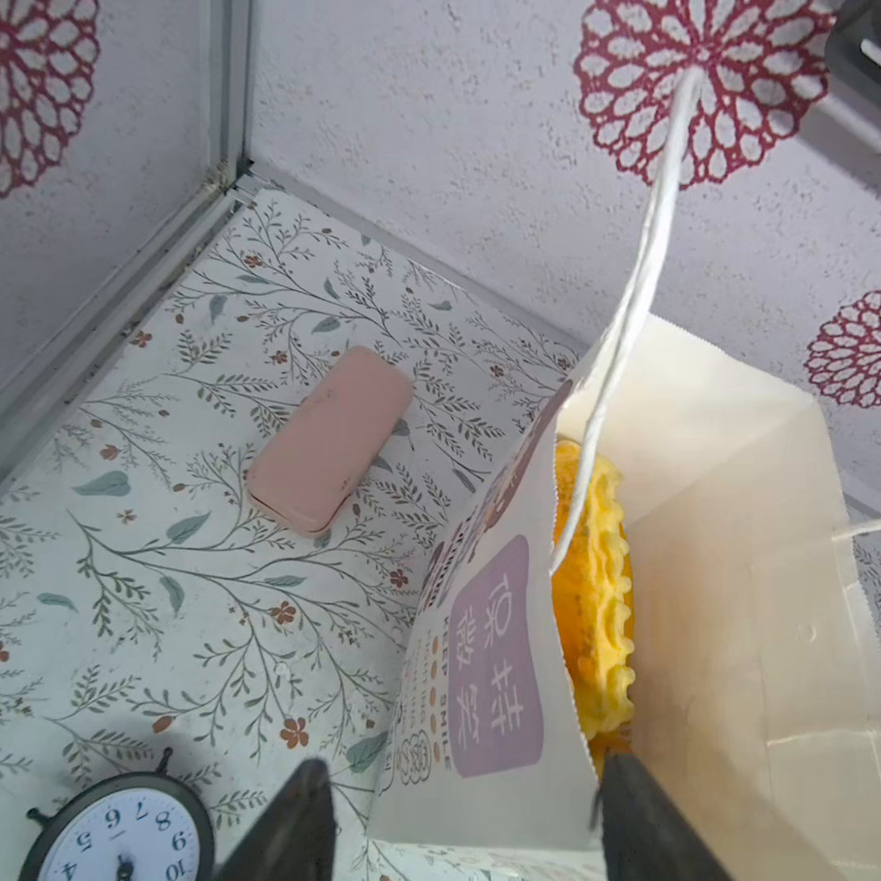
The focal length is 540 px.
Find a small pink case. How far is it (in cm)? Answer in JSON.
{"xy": [312, 463], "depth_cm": 41.7}
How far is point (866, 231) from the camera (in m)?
0.520
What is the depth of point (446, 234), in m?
0.625
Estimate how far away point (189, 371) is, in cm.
44.4
